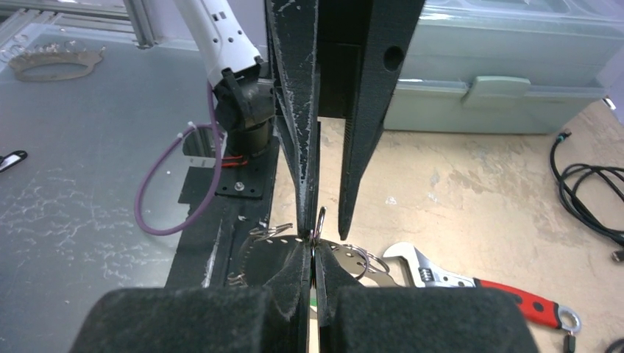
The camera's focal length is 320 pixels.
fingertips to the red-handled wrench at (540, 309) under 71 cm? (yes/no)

yes

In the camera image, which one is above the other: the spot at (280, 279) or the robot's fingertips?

the robot's fingertips

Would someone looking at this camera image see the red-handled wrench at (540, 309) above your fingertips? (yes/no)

no

